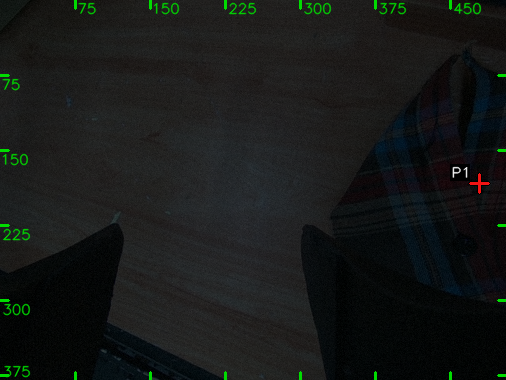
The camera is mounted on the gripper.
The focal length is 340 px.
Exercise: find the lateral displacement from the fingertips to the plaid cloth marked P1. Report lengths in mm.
right 155

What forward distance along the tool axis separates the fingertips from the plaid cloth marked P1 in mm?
50

